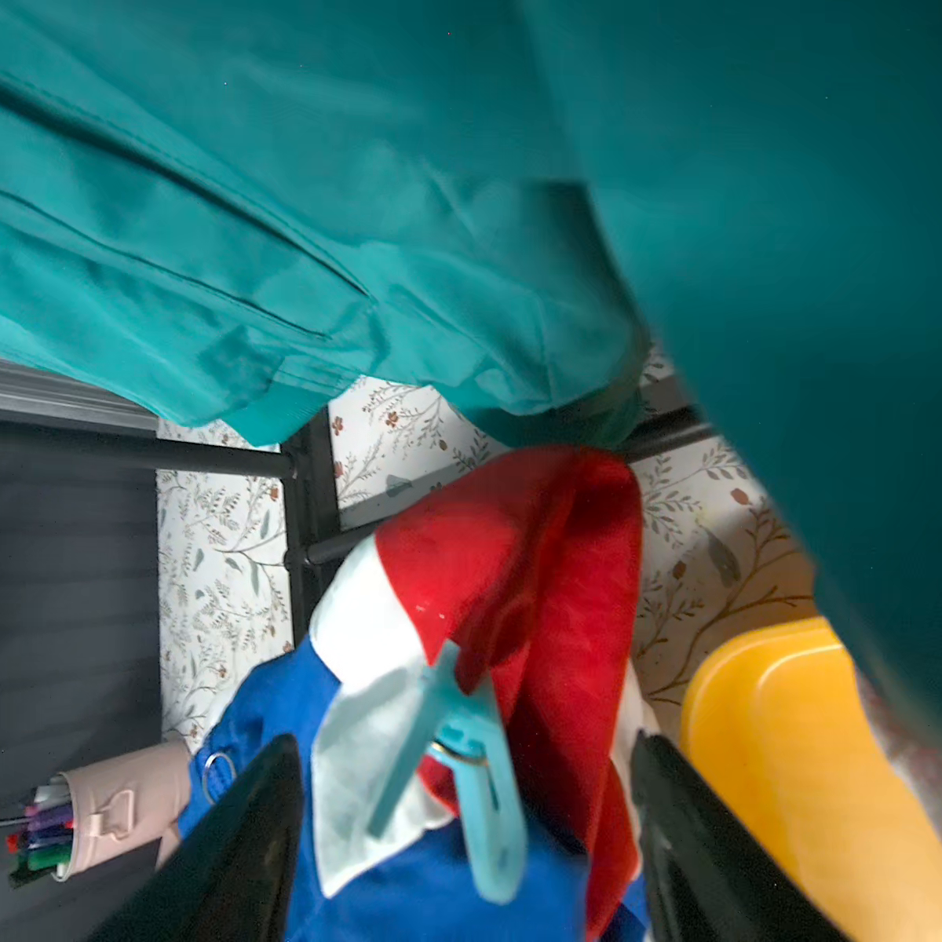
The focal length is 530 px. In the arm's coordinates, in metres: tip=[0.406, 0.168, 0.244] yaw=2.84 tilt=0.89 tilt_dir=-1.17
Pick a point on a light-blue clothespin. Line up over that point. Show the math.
Light-blue clothespin: pixel (483, 783)
Going straight down, the gripper lands at: (723, 650)
Offset right in the picture ≈ -0.018 m
Offset up in the picture ≈ -0.014 m
Picture right, in the arm's axes = (cos(yaw), sin(yaw)) = (cos(2.84), sin(2.84)) = (-0.955, 0.297)
Picture up, in the arm's axes = (-sin(yaw), cos(yaw)) = (-0.297, -0.955)
Move = offset right × picture right + offset up × picture up = -0.018 × (-0.955, 0.297) + (-0.014) × (-0.297, -0.955) = (0.021, 0.008) m
New position = tip + move = (0.406, 0.168) + (0.021, 0.008) = (0.427, 0.176) m
Length of the move = √(0.021² + 0.008²) = 0.022 m
Lined up before moving (within 0.02 m)? 0.022 ≥ 0.02, so no
